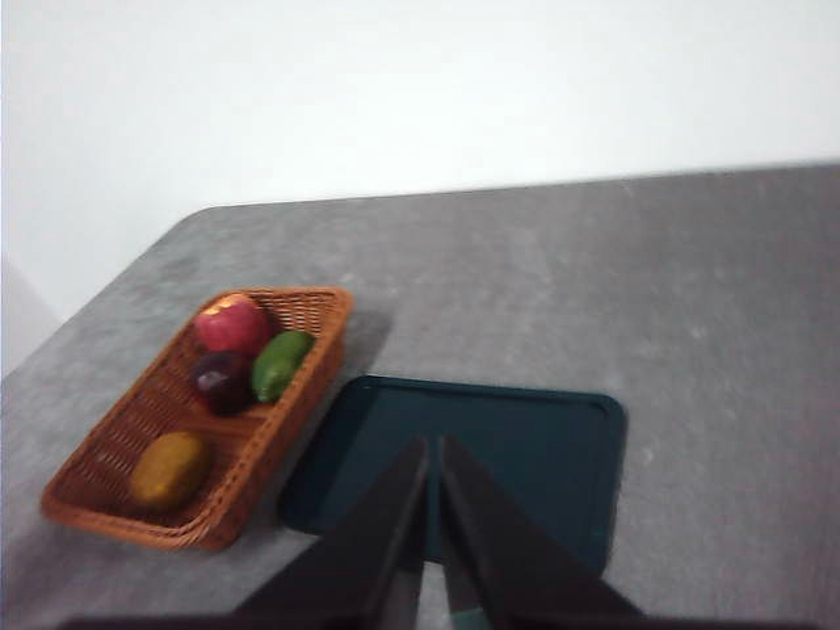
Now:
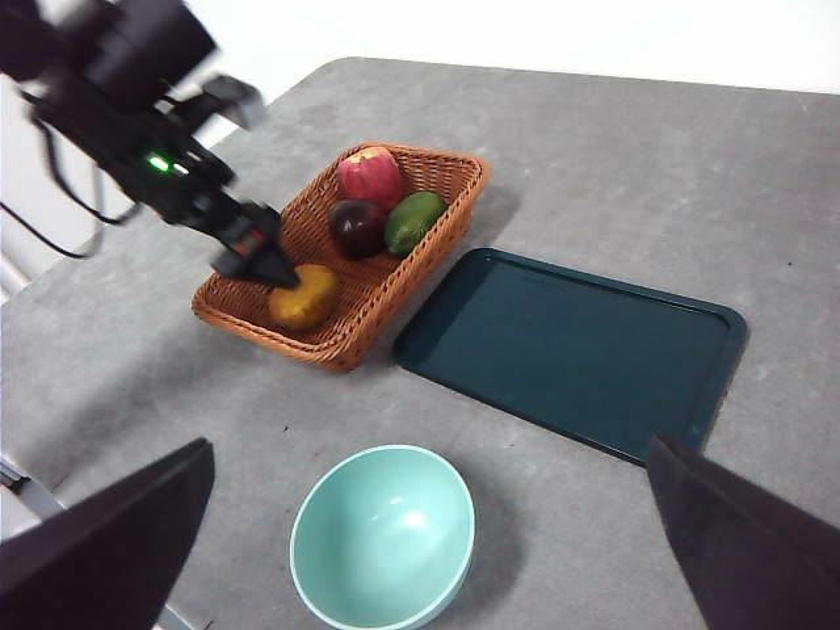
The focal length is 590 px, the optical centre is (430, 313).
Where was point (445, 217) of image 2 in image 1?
[312, 353]
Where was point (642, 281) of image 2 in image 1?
[519, 382]
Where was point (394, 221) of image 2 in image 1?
[260, 367]
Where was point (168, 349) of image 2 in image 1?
[21, 563]
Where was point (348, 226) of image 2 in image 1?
[211, 382]
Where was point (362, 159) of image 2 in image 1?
[221, 309]
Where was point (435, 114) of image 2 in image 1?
[298, 250]
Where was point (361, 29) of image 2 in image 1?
[215, 180]
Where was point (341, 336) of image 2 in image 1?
[210, 510]
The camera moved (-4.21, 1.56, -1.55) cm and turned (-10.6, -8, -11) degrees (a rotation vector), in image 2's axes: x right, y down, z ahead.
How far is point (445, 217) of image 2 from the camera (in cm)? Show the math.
Match in image 1: (312, 353)
Lens distortion: small
Without the rotation = (312, 353) rotated by (10.6, 8, 11) degrees = (400, 229)
Shift in x = 400 − 445 = -45 px
Pixels from centre = 400 − 430 = -30 px
Depth = (focal length × move right − pixels from centre × move ahead) ÷ shift = (590 × (-4.21) − (-30) × (-1.55)) ÷ (-45) = (-2483.9 − 46.5) ÷ (-45) = -2530.4 ÷ (-45) = 56.2 cm
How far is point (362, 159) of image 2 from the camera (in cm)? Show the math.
Match in image 1: (221, 309)
Lens distortion: small
Without the rotation = (221, 309) rotated by (10.6, 8, 11) degrees = (321, 169)
Shift in x = 321 − 362 = -41 px
Pixels from centre = 321 − 430 = -109 px
Depth = (focal length × move right − pixels from centre × move ahead) ÷ shift = (590 × (-4.21) − (-109) × (-1.55)) ÷ (-41) = (-2483.9 − 168.95) ÷ (-41) = -2652.85 ÷ (-41) = 64.7 cm
